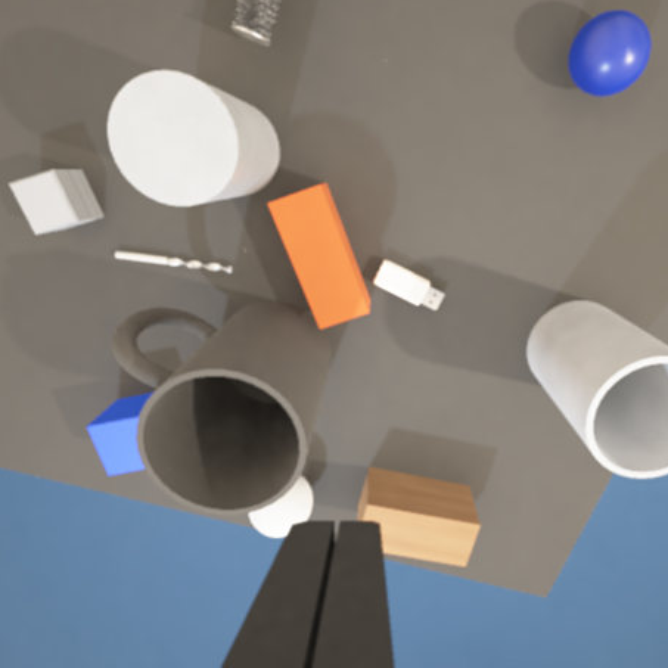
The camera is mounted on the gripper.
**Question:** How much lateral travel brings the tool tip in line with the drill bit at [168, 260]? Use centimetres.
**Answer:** Just about 13.0 centimetres left.

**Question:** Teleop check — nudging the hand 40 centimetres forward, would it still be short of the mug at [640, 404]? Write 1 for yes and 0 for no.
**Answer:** 0

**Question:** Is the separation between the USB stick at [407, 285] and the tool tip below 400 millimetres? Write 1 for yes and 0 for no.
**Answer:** 1

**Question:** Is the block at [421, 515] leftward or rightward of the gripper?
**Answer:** Right, I think.

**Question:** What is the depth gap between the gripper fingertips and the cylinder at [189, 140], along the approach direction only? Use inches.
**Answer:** 5.6 inches.

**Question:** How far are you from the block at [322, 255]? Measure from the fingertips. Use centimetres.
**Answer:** roughly 20.0 centimetres

